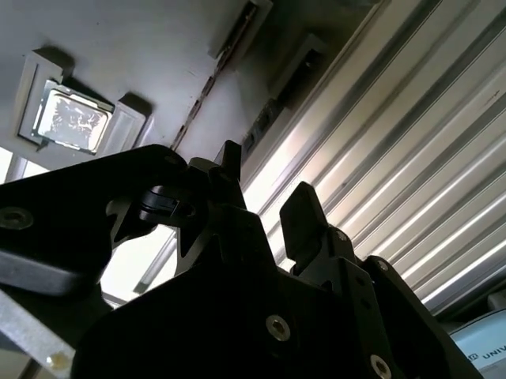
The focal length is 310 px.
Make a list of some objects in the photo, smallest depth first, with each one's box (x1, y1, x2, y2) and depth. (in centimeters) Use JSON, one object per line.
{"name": "gray plastic chip holder", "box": [0, 47, 149, 170], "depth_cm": 17.8}
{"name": "ribbed aluminum panel", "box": [244, 0, 506, 313], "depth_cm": 20.2}

